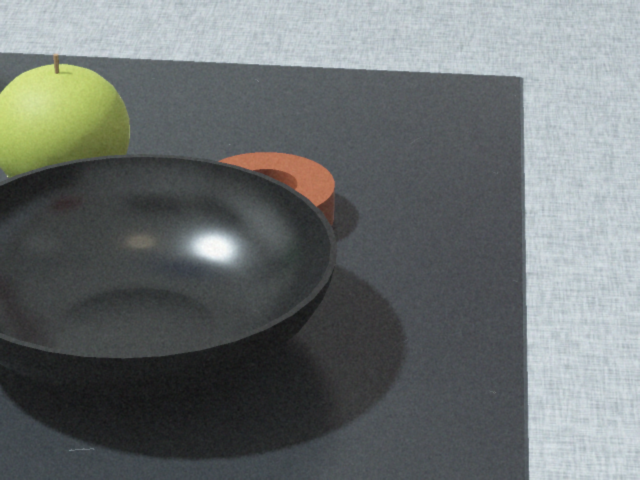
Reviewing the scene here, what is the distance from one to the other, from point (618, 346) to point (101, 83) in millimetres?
1543

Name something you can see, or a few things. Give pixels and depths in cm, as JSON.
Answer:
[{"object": "bowl", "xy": [154, 272], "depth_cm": 95.3}]

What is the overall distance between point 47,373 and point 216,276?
0.466 ft

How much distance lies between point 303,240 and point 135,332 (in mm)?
89

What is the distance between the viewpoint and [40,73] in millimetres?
1005

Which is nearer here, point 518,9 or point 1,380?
point 1,380

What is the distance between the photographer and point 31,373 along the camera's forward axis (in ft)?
2.73

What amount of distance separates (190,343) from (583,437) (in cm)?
144.6

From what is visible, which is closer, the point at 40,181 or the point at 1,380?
the point at 1,380

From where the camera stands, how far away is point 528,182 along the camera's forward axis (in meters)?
2.83

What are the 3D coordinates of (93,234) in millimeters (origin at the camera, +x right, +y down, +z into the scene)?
(-110, -3, 960)

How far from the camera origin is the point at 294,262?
925 mm

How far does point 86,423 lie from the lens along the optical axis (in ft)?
2.79

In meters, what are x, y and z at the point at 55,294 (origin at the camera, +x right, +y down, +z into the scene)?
(-0.124, 0.026, 0.934)

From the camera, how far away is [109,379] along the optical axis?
819 millimetres

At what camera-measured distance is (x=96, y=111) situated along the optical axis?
99.4cm

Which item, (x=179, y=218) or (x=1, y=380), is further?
(x=179, y=218)

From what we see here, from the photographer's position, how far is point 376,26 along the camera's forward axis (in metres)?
3.31
